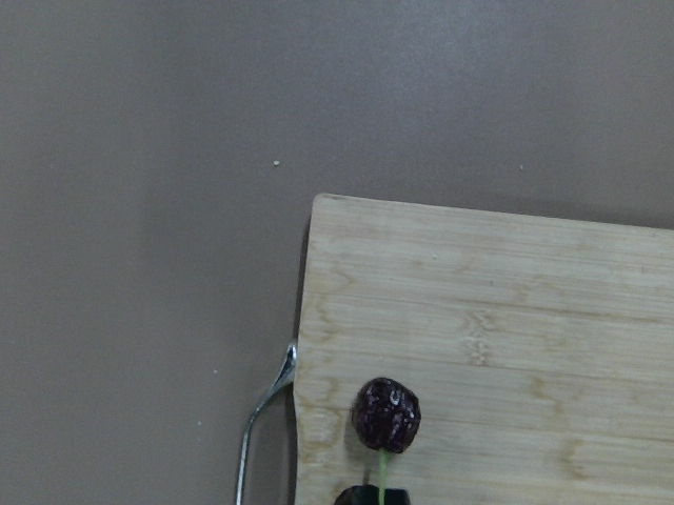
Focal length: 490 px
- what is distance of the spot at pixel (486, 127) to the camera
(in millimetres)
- approximately 224 millimetres
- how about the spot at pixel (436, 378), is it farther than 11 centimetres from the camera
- yes
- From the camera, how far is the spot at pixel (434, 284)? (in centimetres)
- approximately 20 centimetres
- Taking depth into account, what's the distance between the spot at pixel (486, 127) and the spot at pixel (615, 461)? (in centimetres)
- approximately 15 centimetres
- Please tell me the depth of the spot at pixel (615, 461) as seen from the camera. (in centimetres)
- approximately 19 centimetres
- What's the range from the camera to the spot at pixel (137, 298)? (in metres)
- approximately 0.21 metres
